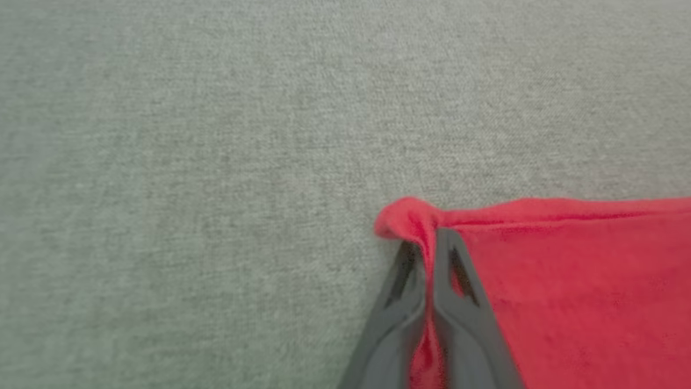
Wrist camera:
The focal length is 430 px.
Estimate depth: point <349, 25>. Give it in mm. It's 171 millimeters away.
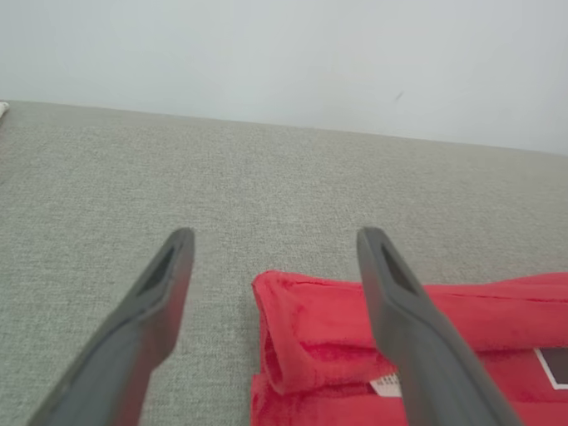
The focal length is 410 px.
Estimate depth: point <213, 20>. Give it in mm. It's 500 millimeters away.
